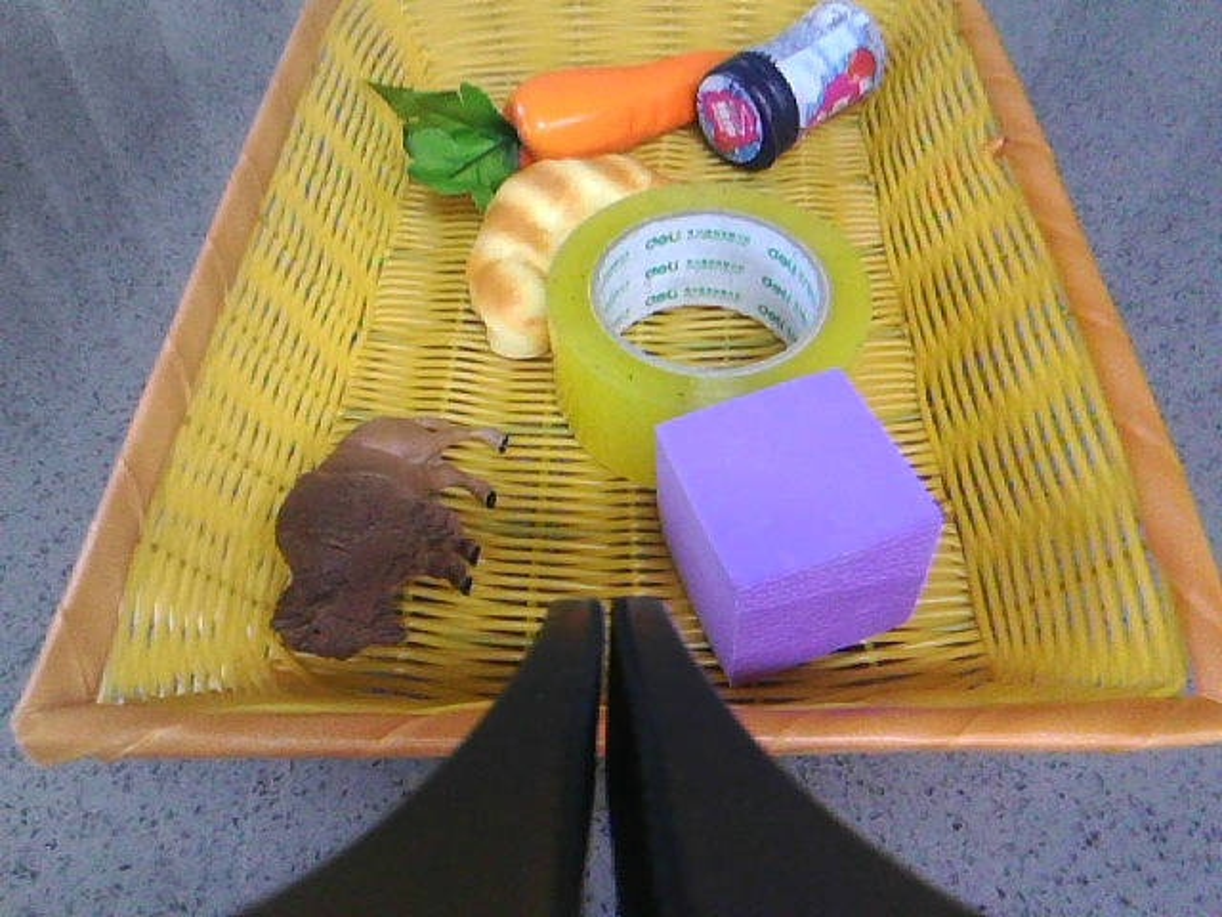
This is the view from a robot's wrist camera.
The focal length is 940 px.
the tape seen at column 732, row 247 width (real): 114 mm.
